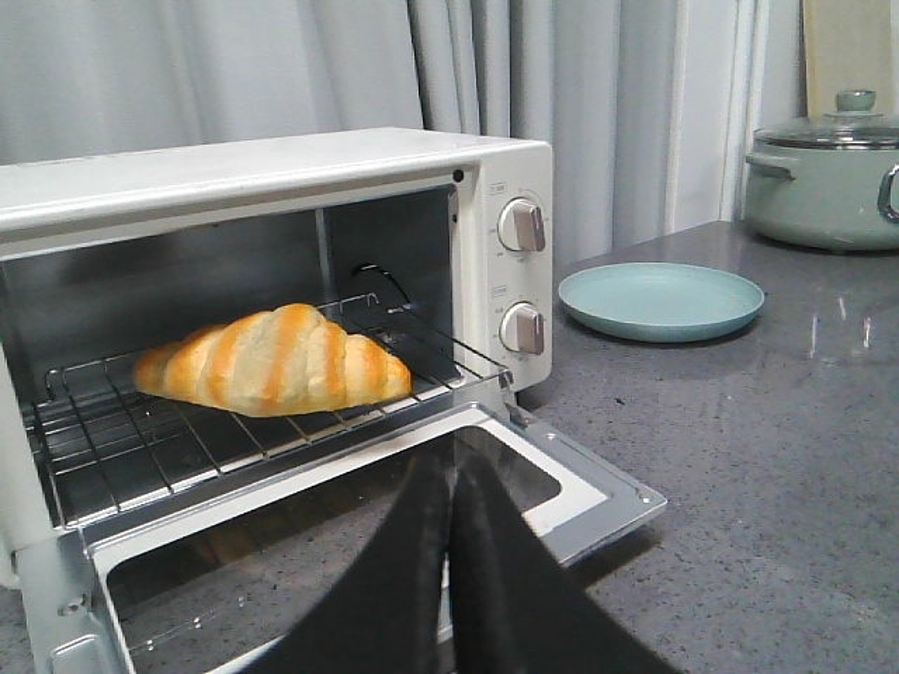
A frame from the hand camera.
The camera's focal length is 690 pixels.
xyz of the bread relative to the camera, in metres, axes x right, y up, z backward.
(-0.090, -0.028, -0.372)

